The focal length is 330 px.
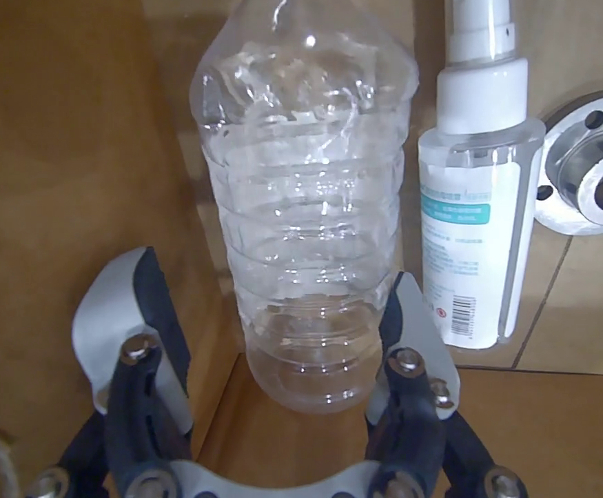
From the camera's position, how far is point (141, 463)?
5.8 centimetres

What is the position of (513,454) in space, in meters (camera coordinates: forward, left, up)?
(0.163, -0.110, -0.105)

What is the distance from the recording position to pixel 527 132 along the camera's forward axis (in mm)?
114

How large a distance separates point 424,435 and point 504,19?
12.5 centimetres

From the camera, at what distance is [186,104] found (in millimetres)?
149

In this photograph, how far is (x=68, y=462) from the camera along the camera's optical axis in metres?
0.065

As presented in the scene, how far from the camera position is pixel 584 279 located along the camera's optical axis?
15.9cm

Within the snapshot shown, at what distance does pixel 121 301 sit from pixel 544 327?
0.204m

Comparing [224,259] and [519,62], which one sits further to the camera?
[224,259]

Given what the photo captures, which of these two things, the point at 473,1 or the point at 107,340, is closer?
the point at 107,340

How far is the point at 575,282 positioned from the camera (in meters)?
0.160

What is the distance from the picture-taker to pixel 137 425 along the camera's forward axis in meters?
0.065

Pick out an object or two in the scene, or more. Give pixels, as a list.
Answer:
- spray bottle (472,198)

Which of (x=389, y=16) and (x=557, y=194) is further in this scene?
(x=557, y=194)

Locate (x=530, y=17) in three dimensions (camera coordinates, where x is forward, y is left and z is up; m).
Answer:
(0.114, -0.077, 0.078)

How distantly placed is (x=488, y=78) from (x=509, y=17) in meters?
0.020

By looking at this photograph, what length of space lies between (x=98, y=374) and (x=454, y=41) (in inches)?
5.98

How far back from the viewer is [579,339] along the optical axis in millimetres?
178
